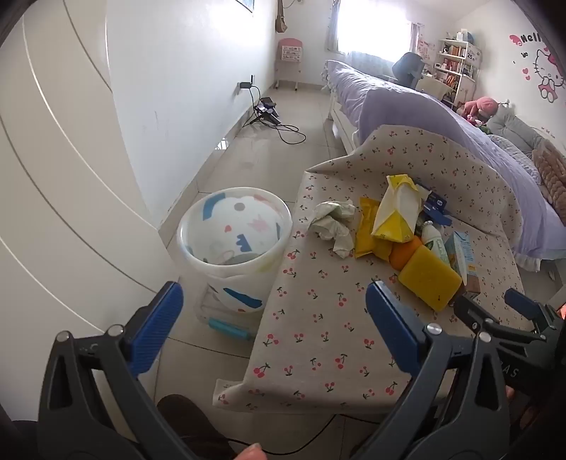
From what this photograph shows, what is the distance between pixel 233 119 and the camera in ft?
3.957

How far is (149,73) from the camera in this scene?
0.406 meters

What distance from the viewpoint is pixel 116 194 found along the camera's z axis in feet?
0.966

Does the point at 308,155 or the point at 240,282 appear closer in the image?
the point at 240,282

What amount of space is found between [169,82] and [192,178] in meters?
0.399

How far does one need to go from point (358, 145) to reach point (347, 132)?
75.5 cm

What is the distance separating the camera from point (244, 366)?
436mm

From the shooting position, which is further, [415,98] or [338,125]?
[338,125]

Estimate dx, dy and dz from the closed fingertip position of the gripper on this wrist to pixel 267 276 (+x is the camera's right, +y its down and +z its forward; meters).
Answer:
(-0.009, 0.047, 0.193)

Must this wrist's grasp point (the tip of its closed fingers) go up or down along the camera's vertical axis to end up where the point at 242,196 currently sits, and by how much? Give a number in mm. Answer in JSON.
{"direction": "up", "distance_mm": 84}

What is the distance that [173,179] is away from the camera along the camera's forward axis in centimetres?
67.7

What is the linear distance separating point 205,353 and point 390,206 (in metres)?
0.514

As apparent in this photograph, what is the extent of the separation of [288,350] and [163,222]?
592 mm

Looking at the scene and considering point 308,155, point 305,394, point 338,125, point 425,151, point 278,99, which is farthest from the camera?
point 278,99

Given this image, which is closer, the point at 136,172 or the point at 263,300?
the point at 263,300

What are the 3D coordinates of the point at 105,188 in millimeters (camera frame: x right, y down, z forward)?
(-263, -52, 263)

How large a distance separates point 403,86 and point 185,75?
2.186m

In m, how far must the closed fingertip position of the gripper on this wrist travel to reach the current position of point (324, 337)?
0.139

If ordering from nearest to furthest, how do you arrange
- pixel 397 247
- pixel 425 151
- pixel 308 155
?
pixel 397 247, pixel 425 151, pixel 308 155

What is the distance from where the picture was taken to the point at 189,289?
1.876ft

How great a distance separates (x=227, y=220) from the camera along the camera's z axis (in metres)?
0.442

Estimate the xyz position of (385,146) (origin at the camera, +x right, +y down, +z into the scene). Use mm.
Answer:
(212, -144, 358)

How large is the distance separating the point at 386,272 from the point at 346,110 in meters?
0.795

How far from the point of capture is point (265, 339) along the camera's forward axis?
0.694 feet

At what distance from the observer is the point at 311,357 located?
0.198 m

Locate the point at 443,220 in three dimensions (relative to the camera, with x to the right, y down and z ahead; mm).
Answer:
(293, -3, 293)

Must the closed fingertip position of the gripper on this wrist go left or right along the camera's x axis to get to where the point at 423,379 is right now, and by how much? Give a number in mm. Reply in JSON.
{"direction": "right", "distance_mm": 44}
